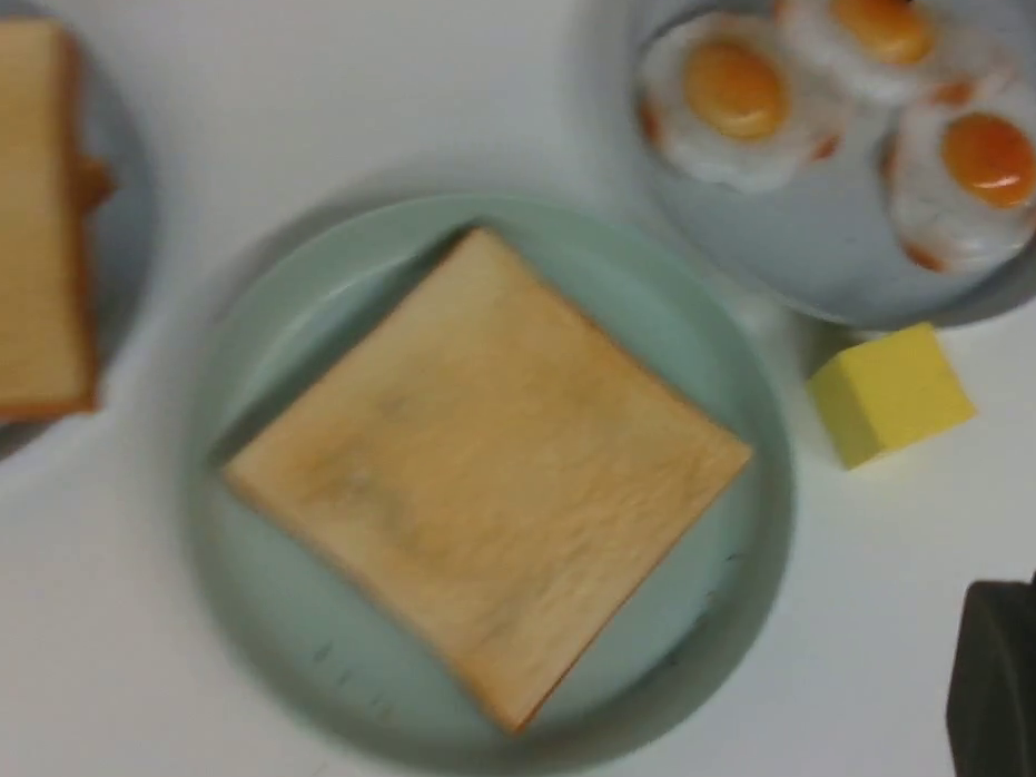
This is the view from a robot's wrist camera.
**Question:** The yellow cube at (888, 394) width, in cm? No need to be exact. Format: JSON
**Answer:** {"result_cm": 5}

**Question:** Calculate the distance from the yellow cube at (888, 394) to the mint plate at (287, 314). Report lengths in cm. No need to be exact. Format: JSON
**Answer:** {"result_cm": 19}

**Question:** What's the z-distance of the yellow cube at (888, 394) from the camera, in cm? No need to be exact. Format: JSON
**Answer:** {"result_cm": 32}

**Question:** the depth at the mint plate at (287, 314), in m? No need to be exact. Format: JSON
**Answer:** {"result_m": 0.33}

